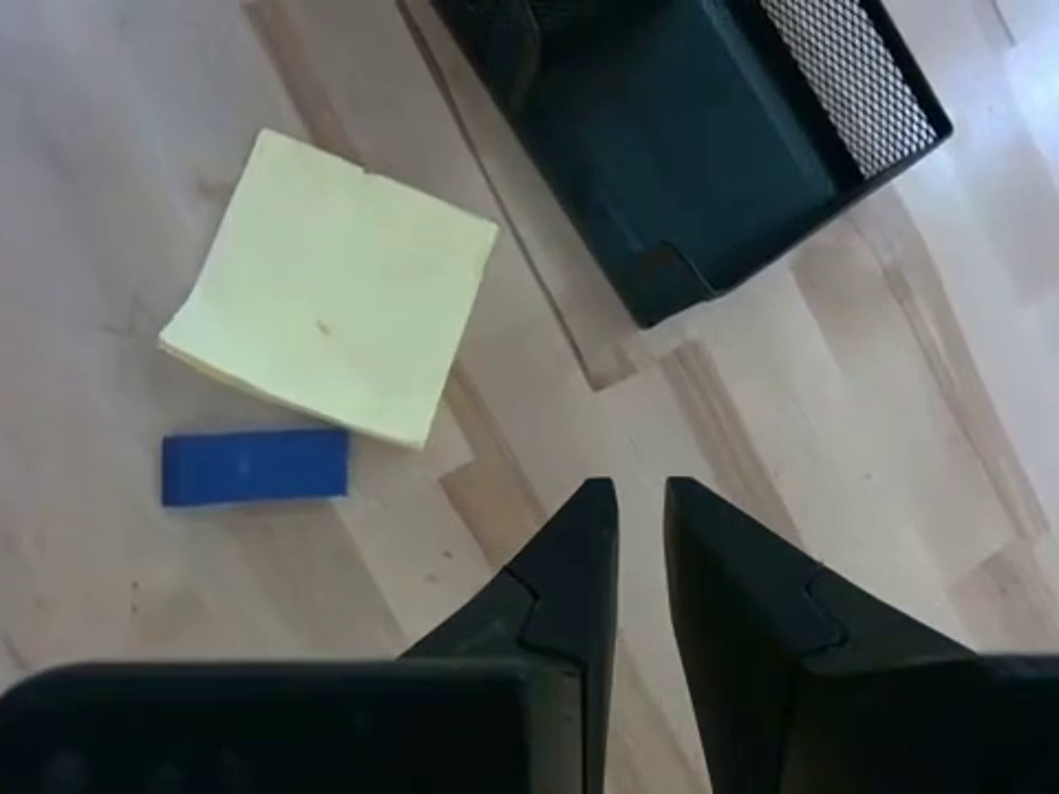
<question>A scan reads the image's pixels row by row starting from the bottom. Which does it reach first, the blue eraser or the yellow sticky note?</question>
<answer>The blue eraser.</answer>
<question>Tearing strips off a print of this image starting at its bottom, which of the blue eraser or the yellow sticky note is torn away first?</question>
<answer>The blue eraser.</answer>
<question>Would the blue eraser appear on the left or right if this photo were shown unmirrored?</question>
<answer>Left.</answer>
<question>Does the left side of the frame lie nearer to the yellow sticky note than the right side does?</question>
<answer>Yes.</answer>
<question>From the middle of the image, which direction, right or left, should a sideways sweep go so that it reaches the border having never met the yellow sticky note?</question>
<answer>Right.</answer>
